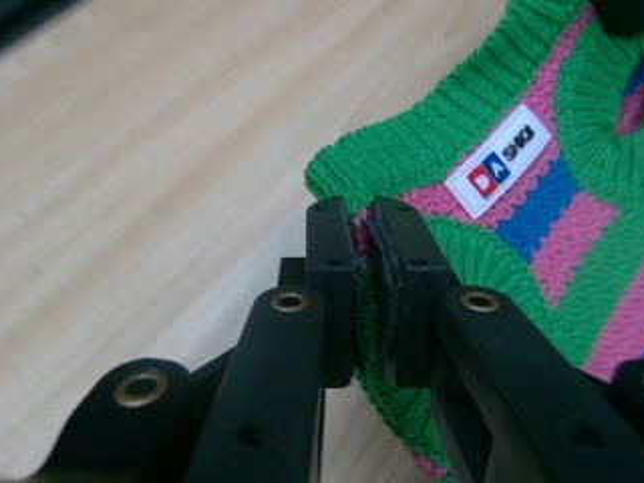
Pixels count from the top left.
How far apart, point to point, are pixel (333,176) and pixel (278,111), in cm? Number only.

10.6

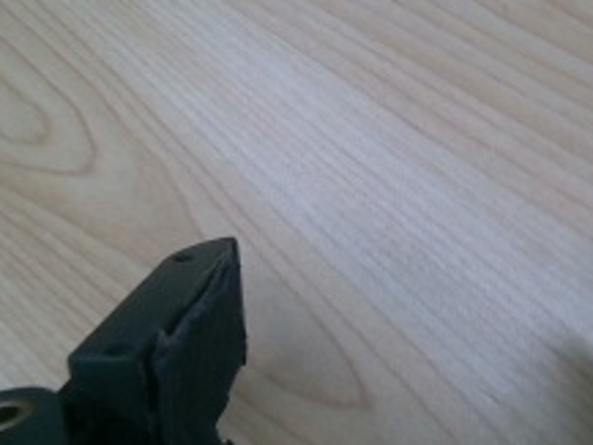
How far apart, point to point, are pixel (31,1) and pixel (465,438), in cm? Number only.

15.3

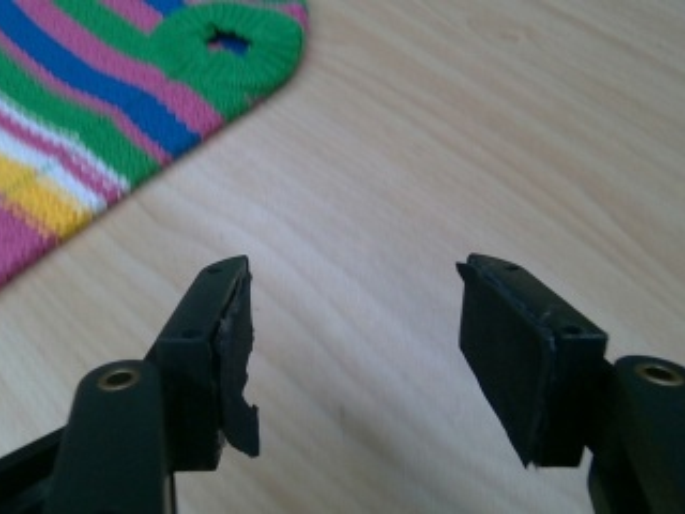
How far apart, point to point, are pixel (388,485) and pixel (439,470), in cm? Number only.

1.7

